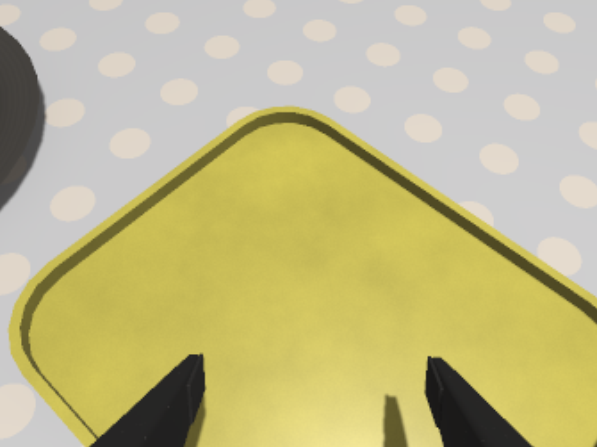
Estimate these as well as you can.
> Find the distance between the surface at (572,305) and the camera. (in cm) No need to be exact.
about 24 cm
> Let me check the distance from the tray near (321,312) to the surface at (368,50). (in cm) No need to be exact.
about 19 cm
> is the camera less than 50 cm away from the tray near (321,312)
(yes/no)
yes
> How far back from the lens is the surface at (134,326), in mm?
about 236 mm
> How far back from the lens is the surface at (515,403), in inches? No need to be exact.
about 9 in
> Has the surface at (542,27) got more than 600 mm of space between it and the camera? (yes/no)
no
